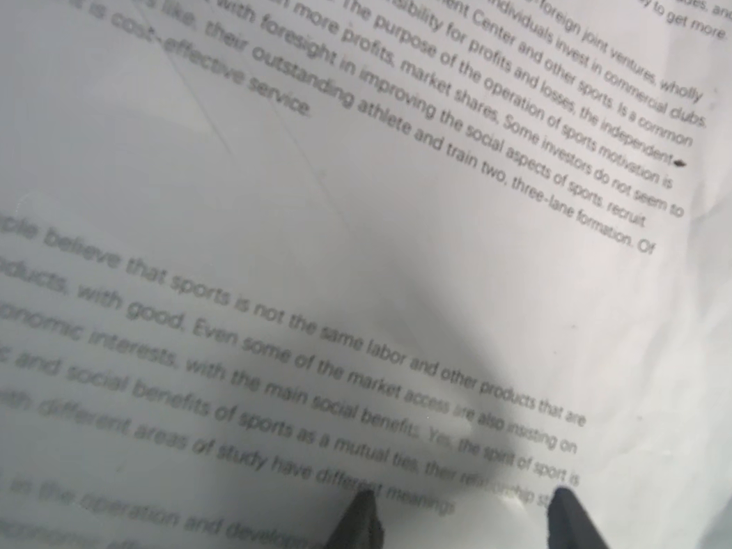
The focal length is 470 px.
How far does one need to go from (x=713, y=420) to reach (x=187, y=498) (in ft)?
0.405

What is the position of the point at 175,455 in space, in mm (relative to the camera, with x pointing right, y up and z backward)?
(-33, -31, -97)

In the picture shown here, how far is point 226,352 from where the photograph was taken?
97 millimetres

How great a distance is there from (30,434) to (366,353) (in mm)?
57

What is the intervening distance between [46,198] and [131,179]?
1.3 cm

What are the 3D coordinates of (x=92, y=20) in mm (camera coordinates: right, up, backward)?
(-46, 42, -91)

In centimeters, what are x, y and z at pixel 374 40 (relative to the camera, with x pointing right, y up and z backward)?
(0.2, 4.5, -9.7)

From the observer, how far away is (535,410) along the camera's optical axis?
105 millimetres

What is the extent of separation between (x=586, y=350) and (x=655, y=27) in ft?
0.256

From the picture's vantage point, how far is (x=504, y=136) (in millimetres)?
101

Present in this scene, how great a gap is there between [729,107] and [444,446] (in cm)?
11.0

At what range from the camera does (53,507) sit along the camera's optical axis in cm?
9.5

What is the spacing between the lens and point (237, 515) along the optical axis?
99 mm

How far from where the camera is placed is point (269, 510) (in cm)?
9.9

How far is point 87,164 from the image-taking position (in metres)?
0.093

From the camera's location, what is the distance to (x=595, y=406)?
106mm

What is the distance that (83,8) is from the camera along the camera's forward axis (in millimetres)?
91

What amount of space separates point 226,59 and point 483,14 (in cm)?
5.4
